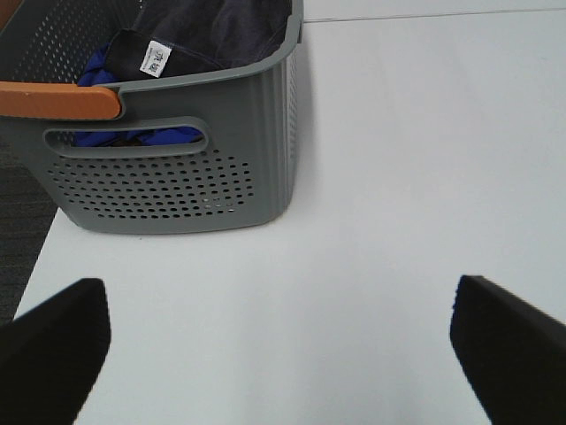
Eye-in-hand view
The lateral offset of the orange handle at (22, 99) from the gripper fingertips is 17 cm to the left.
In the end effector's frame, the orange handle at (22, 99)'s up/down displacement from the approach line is 3 cm up.
